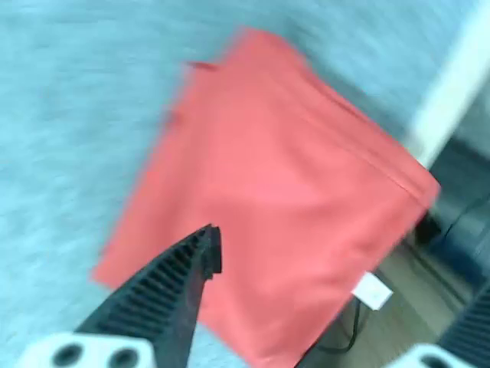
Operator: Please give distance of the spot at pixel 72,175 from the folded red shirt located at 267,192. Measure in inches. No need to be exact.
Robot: Approx. 5 inches
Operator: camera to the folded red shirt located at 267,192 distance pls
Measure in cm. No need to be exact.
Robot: Approx. 22 centimeters
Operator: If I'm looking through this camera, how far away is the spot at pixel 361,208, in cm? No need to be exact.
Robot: Approx. 22 centimeters
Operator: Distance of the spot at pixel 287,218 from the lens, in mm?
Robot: Approx. 227 millimeters
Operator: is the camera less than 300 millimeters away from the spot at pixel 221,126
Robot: Yes
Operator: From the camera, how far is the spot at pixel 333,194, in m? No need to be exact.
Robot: Approx. 0.22 meters
